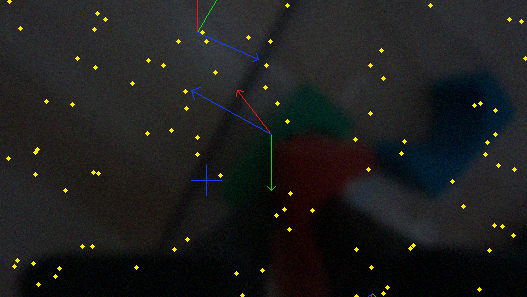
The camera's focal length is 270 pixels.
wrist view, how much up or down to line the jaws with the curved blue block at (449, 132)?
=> up: 1.2 cm
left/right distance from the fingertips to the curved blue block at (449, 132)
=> right: 9.1 cm
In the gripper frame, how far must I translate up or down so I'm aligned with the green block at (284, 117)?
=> up: 2.9 cm
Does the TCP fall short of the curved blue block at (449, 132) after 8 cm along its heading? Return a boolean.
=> false
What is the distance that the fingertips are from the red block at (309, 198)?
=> 2.3 cm
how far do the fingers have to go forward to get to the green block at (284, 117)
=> 1.4 cm
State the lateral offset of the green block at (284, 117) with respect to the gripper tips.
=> left: 0.4 cm
